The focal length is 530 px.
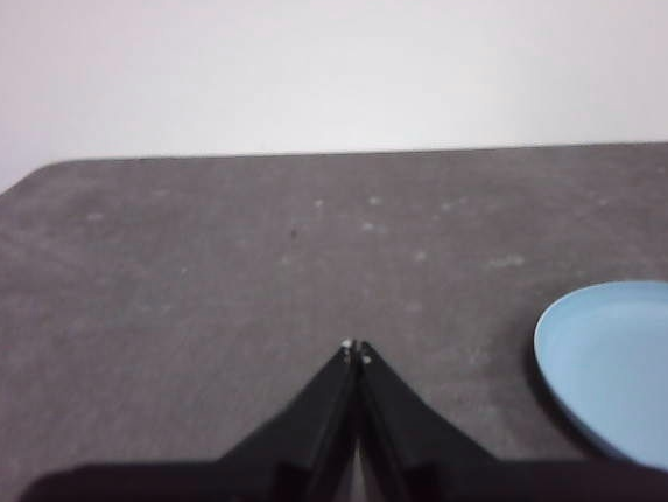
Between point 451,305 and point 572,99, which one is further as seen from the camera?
point 572,99

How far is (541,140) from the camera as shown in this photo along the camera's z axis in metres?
0.807

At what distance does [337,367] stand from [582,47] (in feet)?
2.582

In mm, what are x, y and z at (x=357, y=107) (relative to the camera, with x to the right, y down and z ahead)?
(34, -205, 760)

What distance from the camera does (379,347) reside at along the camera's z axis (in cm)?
36.3

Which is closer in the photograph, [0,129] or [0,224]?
[0,224]

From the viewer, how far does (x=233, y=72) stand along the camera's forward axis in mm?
723

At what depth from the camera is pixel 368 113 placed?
76.5 centimetres

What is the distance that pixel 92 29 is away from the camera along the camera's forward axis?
688 mm

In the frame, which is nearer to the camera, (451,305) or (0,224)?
(451,305)

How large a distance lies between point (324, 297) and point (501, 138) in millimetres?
505

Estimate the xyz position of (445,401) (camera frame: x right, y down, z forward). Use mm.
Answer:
(67, 90, 316)

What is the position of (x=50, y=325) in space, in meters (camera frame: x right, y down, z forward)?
(-0.205, 0.054, 0.394)

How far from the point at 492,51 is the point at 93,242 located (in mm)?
570

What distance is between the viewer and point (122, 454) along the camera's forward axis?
0.939 ft

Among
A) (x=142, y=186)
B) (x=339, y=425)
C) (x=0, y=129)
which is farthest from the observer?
(x=0, y=129)

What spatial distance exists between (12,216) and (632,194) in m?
0.692

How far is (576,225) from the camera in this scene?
0.540 m

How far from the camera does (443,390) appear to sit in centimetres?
32.4

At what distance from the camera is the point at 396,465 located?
3.03 inches

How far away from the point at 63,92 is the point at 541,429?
0.705m

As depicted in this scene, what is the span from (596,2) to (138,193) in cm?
65.3

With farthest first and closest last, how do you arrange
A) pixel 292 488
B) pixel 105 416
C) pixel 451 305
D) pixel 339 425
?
1. pixel 451 305
2. pixel 105 416
3. pixel 339 425
4. pixel 292 488
